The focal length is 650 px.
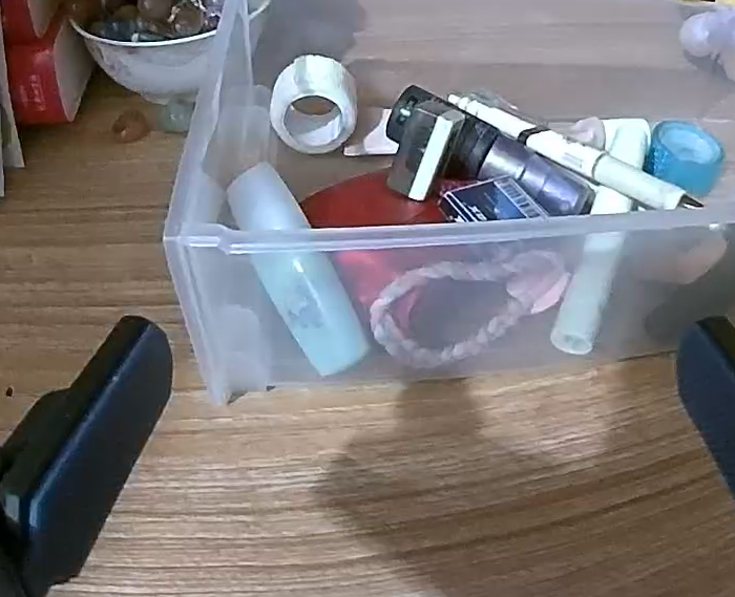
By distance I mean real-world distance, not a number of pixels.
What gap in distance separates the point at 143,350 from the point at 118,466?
0.065 ft

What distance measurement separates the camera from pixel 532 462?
0.20 metres

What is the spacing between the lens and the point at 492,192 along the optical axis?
0.23 meters

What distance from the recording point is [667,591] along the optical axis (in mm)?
166

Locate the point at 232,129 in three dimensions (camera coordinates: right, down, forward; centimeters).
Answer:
(-4.8, -5.8, 21.8)

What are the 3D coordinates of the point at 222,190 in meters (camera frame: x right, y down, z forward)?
(-0.045, -0.032, 0.195)

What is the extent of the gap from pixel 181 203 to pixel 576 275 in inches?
4.24

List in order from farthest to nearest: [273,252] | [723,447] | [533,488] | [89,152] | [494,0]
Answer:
[89,152] → [494,0] → [533,488] → [273,252] → [723,447]

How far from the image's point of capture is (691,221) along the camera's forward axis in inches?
6.42

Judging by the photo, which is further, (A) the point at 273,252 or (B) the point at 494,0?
(B) the point at 494,0

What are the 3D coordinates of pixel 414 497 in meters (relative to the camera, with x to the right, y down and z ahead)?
(0.013, 0.062, 0.191)

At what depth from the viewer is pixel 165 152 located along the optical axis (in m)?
0.29

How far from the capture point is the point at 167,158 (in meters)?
0.29

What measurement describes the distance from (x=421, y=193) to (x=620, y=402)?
106mm

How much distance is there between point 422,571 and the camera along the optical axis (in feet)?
0.58

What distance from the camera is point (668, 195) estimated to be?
9.29 inches

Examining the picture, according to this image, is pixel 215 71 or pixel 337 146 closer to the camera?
pixel 215 71

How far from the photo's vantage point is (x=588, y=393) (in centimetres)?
21.6

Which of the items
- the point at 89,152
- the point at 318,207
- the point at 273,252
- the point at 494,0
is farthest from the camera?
the point at 89,152

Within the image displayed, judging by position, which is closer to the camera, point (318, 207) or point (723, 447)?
point (723, 447)

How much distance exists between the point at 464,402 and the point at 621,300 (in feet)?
0.20

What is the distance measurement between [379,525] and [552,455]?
59mm
